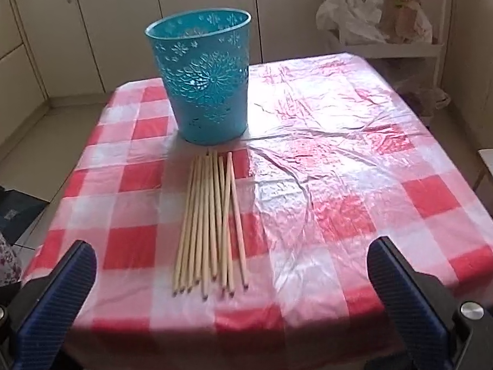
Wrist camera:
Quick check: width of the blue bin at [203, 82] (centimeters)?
11.2 cm

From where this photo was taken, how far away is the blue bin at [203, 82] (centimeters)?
39.7 cm

